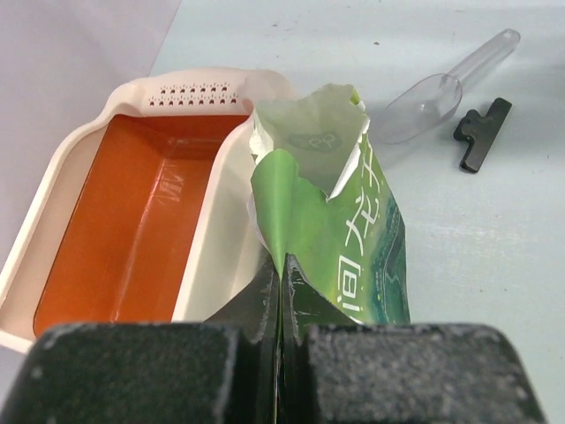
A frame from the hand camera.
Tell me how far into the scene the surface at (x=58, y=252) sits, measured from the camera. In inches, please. About 16.9 inches.
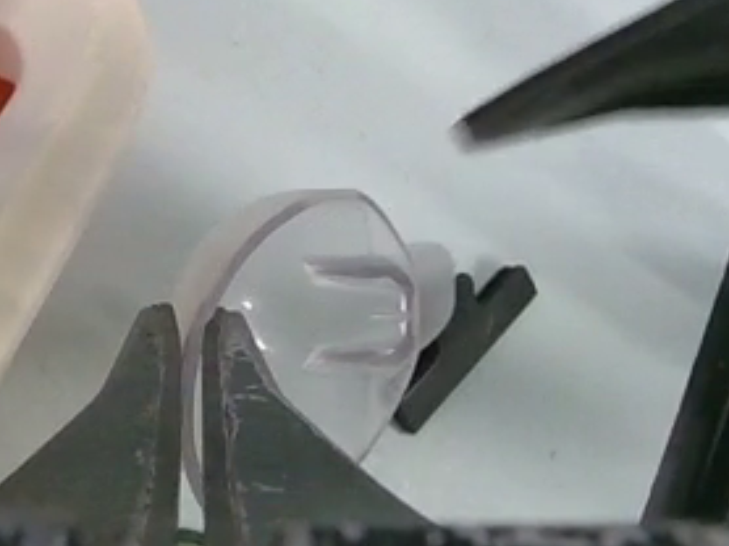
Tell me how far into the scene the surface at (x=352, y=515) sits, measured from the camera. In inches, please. About 3.3 inches.
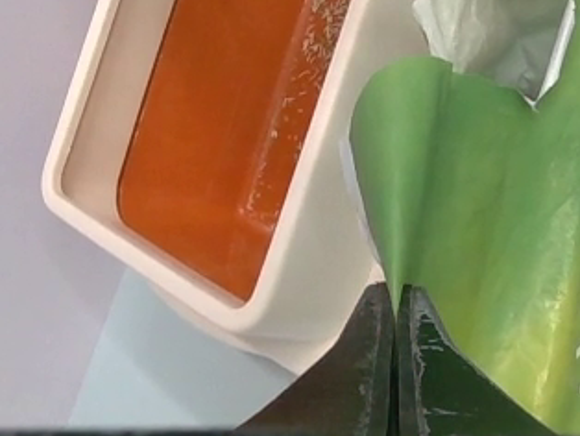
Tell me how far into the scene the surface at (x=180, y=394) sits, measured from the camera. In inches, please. About 25.2 inches.
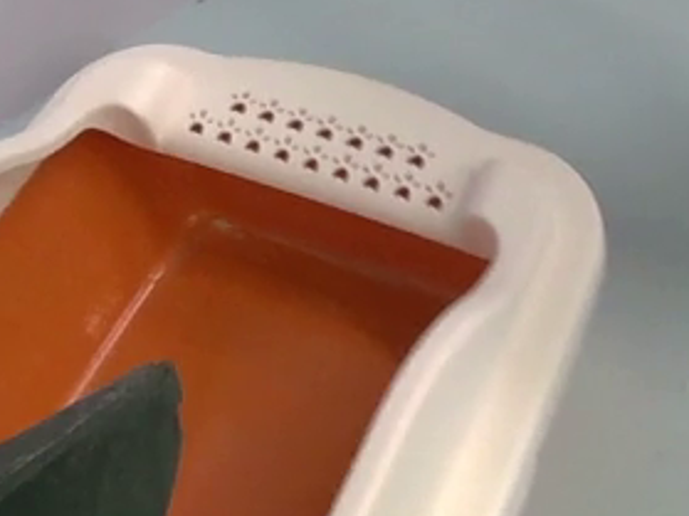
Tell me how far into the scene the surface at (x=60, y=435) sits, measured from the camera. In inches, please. About 4.8 inches.
